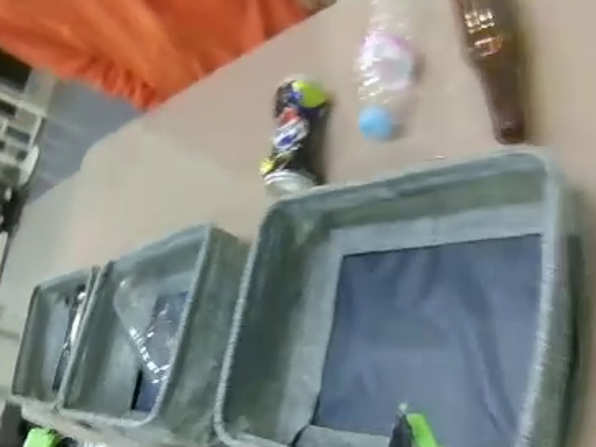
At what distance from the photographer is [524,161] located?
1.210 ft

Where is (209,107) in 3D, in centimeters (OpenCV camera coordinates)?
(-13.2, -17.7, 89.0)

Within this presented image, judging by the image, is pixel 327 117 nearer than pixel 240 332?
No

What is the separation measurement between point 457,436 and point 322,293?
0.199 meters

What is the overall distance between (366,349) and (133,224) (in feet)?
1.865

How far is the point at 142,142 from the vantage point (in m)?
1.043

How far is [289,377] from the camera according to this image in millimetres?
538

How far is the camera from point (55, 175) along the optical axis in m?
4.644

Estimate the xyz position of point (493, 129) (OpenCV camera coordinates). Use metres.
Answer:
(0.155, -0.076, 0.453)

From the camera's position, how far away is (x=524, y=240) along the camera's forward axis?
42.2 cm

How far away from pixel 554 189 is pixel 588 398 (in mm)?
139

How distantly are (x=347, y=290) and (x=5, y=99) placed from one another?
5671mm

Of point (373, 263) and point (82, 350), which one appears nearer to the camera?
point (373, 263)

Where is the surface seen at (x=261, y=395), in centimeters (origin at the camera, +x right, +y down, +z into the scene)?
(-3.1, 15.4, 52.2)

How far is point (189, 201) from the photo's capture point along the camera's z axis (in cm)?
83.7

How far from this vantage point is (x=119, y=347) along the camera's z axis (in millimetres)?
777

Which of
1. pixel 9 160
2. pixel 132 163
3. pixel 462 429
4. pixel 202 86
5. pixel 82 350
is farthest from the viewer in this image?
pixel 9 160

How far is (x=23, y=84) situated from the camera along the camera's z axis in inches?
218.71

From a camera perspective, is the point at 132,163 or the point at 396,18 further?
the point at 132,163

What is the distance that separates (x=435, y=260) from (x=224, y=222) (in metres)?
0.342

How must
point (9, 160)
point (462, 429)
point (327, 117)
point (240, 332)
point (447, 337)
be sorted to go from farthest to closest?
point (9, 160) → point (327, 117) → point (240, 332) → point (447, 337) → point (462, 429)

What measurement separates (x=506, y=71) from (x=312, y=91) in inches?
9.65

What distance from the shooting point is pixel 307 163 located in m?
0.618
